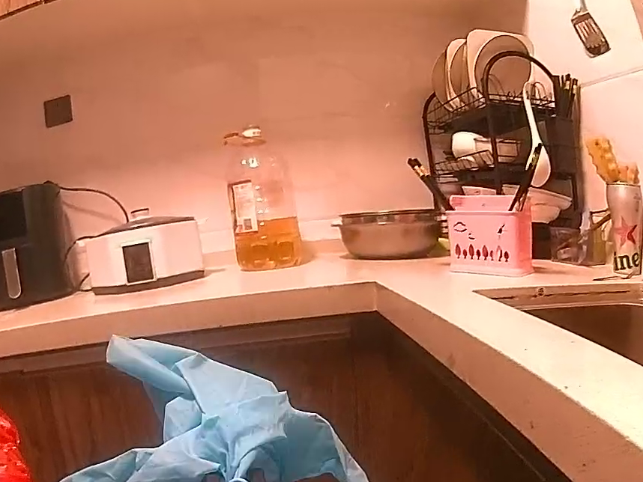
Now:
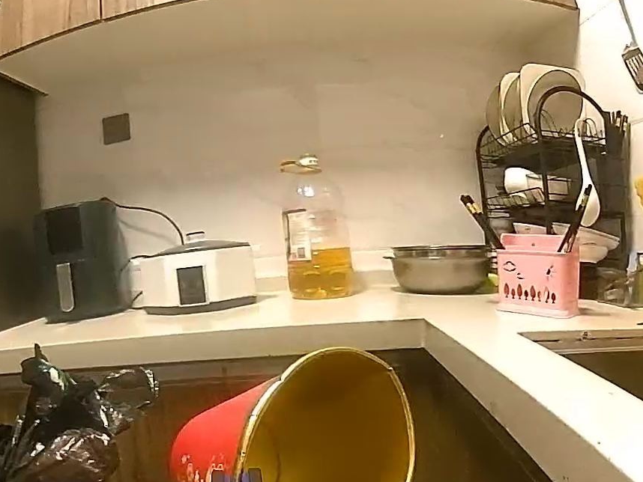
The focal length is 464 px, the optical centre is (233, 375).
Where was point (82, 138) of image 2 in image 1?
[24, 122]
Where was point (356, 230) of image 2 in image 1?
[302, 200]
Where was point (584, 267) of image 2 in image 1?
[536, 227]
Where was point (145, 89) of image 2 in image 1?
[85, 70]
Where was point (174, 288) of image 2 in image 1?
[121, 266]
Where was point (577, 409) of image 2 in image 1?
[539, 357]
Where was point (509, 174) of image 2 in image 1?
[456, 138]
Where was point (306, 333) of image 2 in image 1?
[257, 302]
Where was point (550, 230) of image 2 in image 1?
[500, 191]
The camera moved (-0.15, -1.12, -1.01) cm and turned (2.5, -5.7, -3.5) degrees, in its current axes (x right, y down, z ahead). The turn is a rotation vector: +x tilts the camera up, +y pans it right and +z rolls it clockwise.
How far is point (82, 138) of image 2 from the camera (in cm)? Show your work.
Same point in image 1: (24, 122)
Lens distortion: too large to triangulate
Depth by eye ≈ 124.5 cm
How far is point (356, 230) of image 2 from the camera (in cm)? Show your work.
Same point in image 1: (302, 200)
Lens distortion: too large to triangulate
Depth by eye ≈ 120.5 cm
